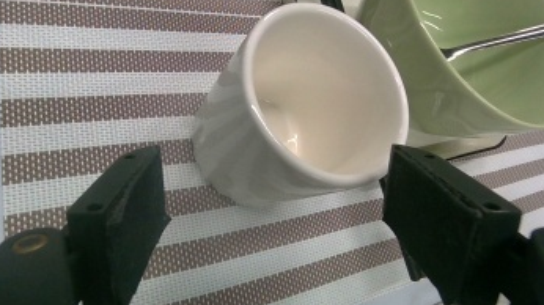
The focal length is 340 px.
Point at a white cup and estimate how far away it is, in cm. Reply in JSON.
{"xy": [304, 112], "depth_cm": 16.6}
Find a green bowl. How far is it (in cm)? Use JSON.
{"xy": [442, 2], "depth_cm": 21.7}
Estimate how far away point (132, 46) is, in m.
0.160
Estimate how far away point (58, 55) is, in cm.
14.6
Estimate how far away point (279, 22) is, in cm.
11.5
